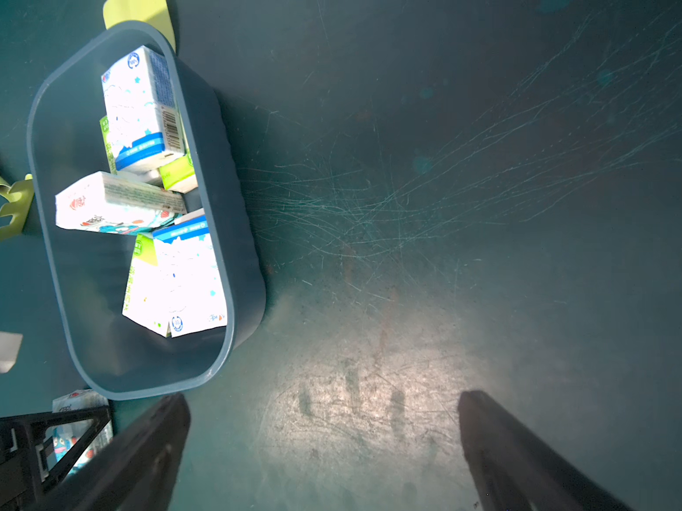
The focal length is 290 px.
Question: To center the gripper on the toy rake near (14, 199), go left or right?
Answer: Left.

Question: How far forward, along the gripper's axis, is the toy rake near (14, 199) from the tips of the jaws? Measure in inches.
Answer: About 10.2 inches.

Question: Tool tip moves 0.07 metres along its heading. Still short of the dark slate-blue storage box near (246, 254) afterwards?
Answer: Yes.

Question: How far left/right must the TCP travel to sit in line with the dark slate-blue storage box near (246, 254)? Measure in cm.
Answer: Left 5.5 centimetres.

